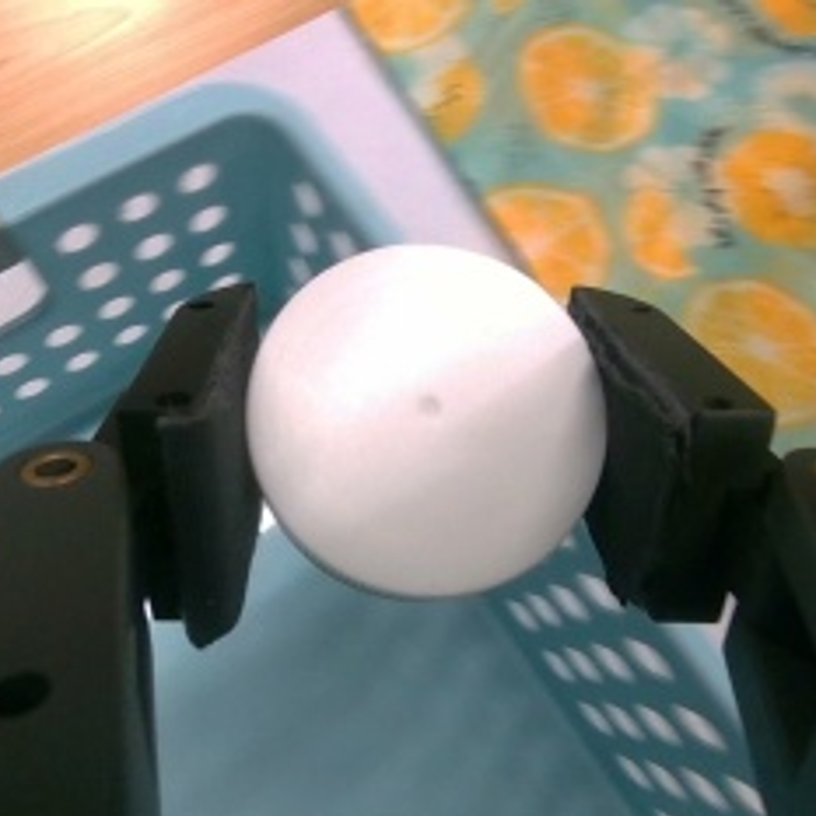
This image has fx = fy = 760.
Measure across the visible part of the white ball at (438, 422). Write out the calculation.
True span: about 3.9 cm
Edge pixels: (250, 422), (604, 422)
Apparent span = 604 - 250 = 354 px
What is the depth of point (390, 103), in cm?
26.4
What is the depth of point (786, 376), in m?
0.234
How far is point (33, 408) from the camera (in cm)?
20.9
